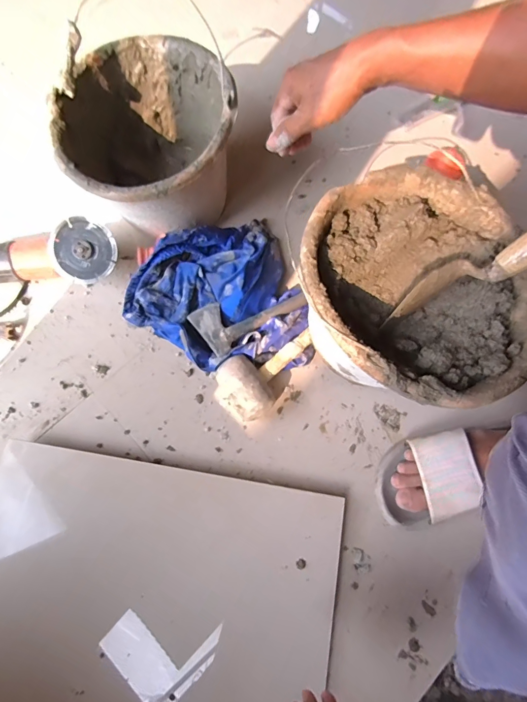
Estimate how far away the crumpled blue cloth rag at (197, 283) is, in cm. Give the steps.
Edge pixels: (264, 223), (171, 343)
Actual span ≈ 24.6 cm
Span in pixels = √((264 - 171)² + (343 - 223)²) = 152 px
Focal length ≈ 380 px
Depth = focal length × actual span / span in pixels = 380 × 24.6 / 152 = 61.5 cm
